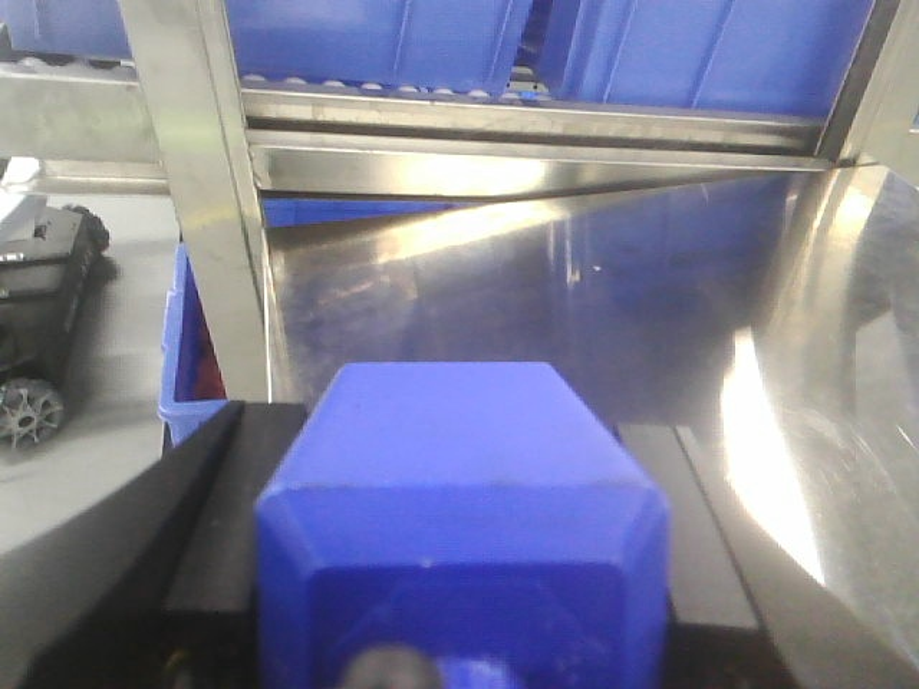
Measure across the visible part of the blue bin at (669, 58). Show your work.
Real size ≈ 29.1 cm
Edge pixels: (540, 58), (850, 58)
Size in the image = 850 − 540 = 310 px
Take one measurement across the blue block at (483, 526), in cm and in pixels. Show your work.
Real size ≈ 4.2 cm
Edge pixels: (259, 526), (666, 526)
Size in the image = 666 − 259 = 407 px
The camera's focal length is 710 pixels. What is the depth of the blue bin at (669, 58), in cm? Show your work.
Distance from the camera = focal length × real size ÷ size in the image = 710 × 29.1 ÷ 310 = 66.6 cm
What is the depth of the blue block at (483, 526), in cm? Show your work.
Distance from the camera = focal length × real size ÷ size in the image = 710 × 4.2 ÷ 407 = 7.3 cm
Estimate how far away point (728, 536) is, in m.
0.086
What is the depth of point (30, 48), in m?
0.540
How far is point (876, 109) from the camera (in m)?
0.688
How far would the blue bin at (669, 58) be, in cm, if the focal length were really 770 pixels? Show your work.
Distance from the camera = focal length × real size ÷ size in the image = 770 × 29.1 ÷ 310 = 72.3 cm
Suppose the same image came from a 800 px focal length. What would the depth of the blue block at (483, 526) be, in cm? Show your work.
Distance from the camera = focal length × real size ÷ size in the image = 800 × 4.2 ÷ 407 = 8.3 cm
